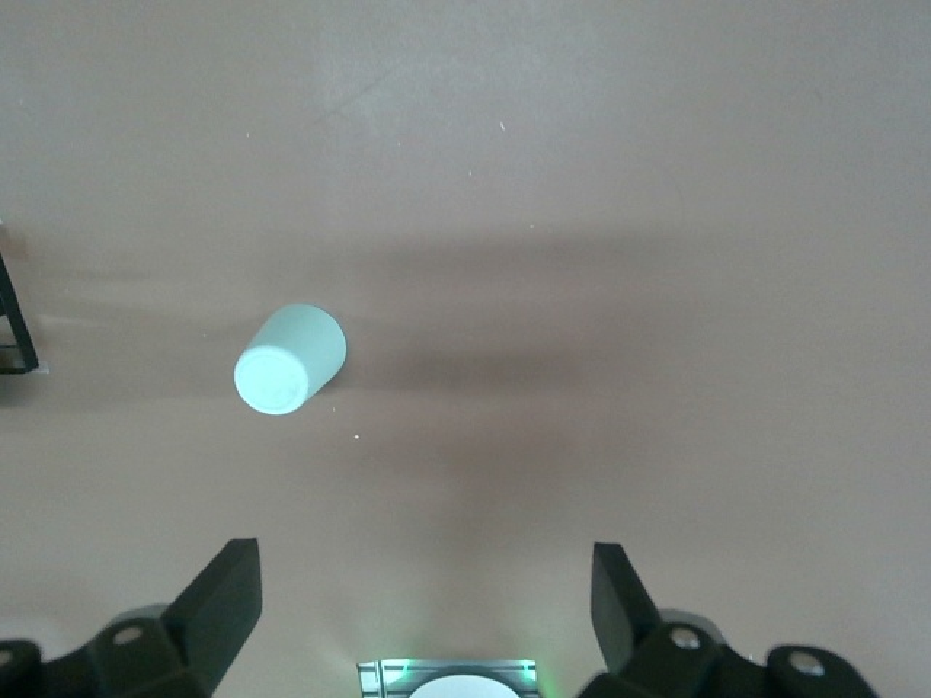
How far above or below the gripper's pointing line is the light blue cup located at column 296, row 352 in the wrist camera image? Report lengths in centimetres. 2.9 cm up.
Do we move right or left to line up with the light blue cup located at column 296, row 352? Left.
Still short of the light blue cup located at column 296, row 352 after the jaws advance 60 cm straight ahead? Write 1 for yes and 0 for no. 0
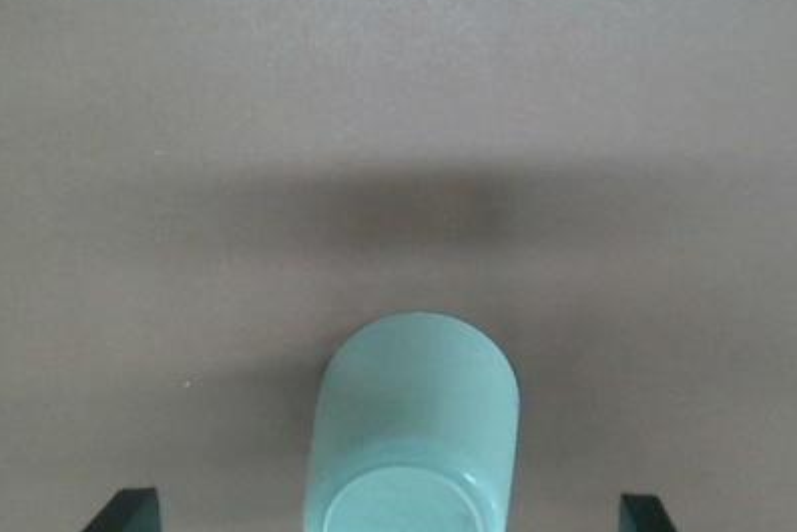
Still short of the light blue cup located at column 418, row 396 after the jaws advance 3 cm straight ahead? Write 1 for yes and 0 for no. 1
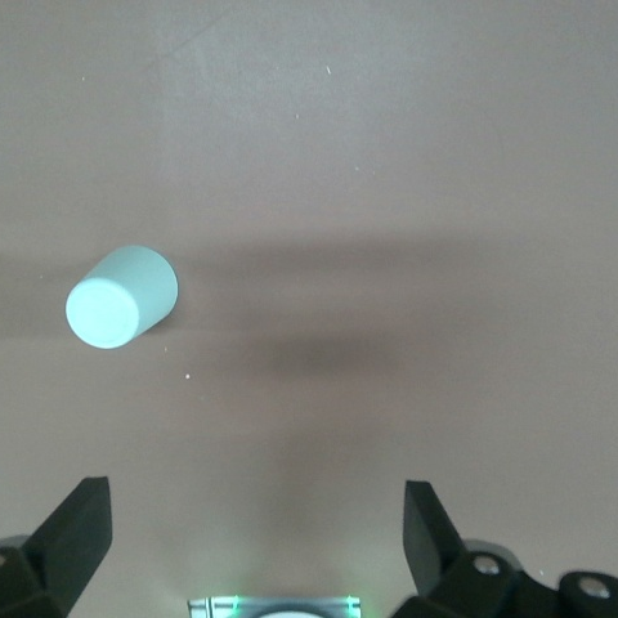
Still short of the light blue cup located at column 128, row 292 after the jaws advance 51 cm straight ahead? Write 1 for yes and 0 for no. 0
